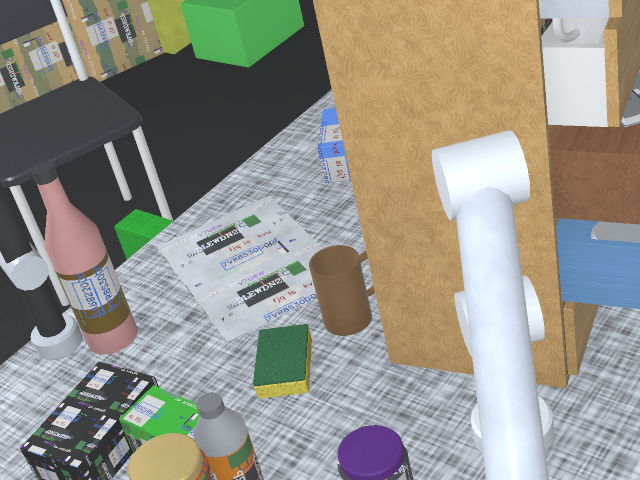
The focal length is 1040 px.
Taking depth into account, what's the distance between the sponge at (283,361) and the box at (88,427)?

0.26 m

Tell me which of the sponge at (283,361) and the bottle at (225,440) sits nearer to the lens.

The bottle

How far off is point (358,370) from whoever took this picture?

1.38 m

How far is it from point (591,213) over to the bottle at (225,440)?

0.48 m

